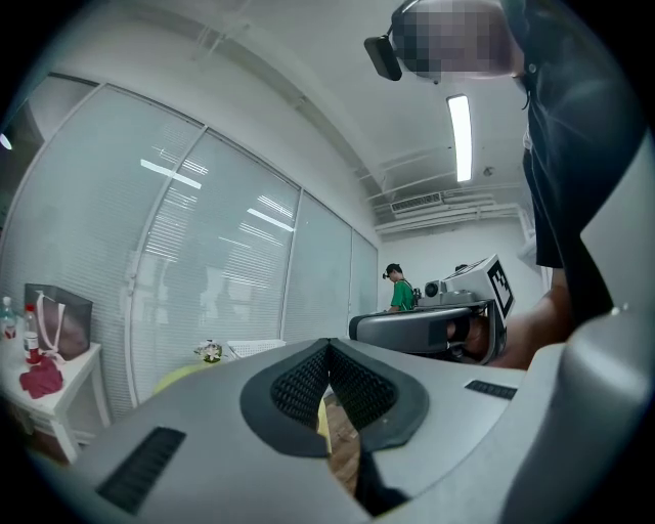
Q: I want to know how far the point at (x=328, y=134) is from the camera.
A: about 1.98 metres
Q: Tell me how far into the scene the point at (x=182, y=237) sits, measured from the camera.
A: about 0.76 metres
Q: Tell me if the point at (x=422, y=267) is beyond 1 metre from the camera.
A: yes
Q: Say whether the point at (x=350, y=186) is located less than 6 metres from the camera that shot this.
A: yes
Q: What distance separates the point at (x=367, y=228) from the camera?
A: about 2.90 metres
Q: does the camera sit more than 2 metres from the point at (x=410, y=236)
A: yes
